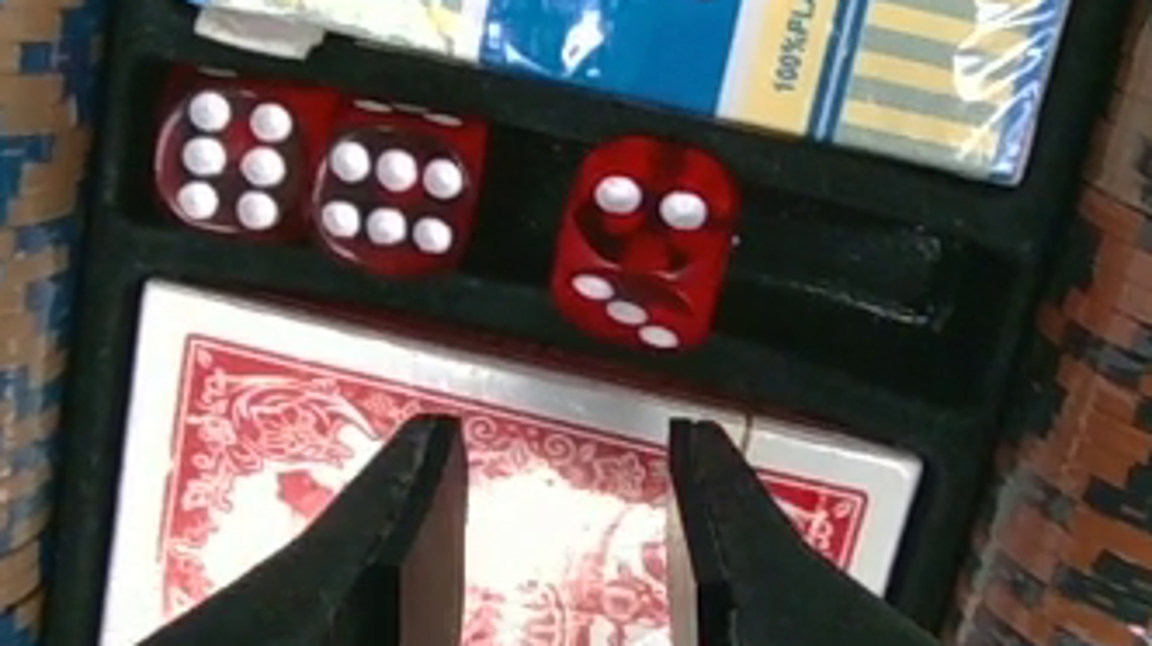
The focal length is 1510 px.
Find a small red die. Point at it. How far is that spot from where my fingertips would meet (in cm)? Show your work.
Where the fingertips would meet: at (572, 453), depth ≈ 14.9 cm
Small red die: at (654, 203), depth ≈ 16.3 cm
Forward = object depth - fingertip depth = 16.3 - 14.9 = 1.4 cm
Right of the fingertips ≈ 0.8 cm
Down from the fingertips ≈ -2.5 cm
Straight-line distance = √(forward² + right² + down²) = √(1.4² + 0.8² + (-2.5)²) = 3.0 cm
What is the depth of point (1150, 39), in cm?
14.7
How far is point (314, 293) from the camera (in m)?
0.171
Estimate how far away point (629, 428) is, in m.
0.170
